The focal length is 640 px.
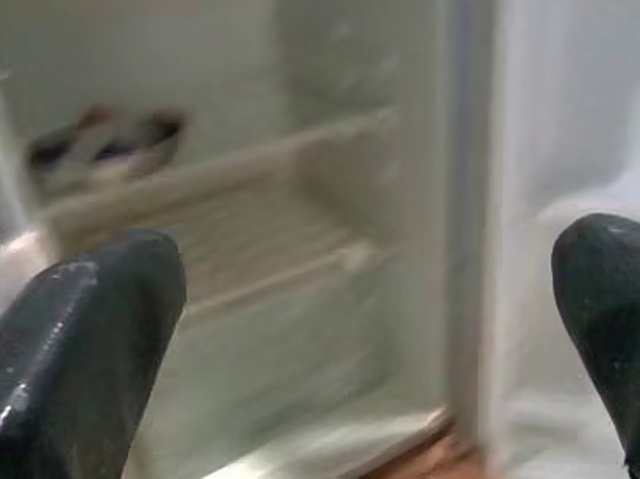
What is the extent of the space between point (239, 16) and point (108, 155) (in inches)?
13.56

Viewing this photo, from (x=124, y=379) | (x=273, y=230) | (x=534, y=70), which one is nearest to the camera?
(x=124, y=379)

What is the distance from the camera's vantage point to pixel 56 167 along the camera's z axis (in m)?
0.604

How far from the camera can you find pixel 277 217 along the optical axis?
85.0cm

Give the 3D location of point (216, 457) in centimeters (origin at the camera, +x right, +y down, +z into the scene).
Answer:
(-13.0, 27.5, 79.6)

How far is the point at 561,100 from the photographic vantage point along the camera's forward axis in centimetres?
55.4

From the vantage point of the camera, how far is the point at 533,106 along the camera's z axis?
521mm

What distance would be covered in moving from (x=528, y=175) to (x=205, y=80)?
1.618 feet

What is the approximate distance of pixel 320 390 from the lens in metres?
0.846

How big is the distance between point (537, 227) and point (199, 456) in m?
0.495

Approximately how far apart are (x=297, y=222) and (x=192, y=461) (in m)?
0.326

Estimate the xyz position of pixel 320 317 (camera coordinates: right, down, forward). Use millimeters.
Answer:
(1, 98, 797)

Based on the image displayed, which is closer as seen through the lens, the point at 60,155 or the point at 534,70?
the point at 534,70

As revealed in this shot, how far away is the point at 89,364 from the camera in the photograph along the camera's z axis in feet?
0.228

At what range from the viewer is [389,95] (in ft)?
2.349

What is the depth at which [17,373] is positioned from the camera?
6.2 cm

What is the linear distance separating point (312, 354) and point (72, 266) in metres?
0.756

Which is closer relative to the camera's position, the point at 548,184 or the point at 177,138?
the point at 548,184

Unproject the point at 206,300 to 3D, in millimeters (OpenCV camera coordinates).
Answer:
(-125, 67, 701)

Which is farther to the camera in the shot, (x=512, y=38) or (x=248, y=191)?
(x=248, y=191)

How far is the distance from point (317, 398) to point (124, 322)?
2.612 feet

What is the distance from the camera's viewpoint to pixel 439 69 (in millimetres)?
632

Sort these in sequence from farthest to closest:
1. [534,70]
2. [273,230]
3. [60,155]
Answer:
[273,230] → [60,155] → [534,70]
